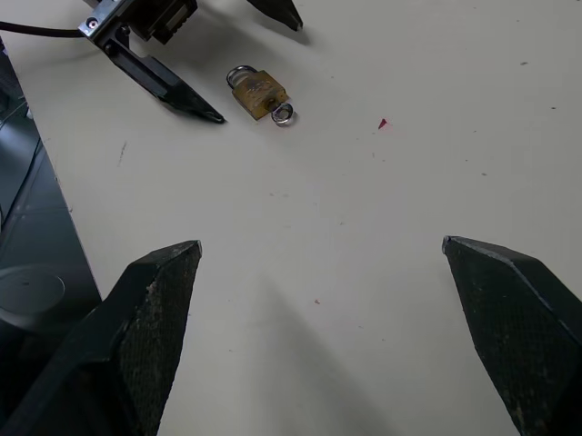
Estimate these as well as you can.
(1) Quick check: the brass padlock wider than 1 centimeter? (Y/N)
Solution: Y
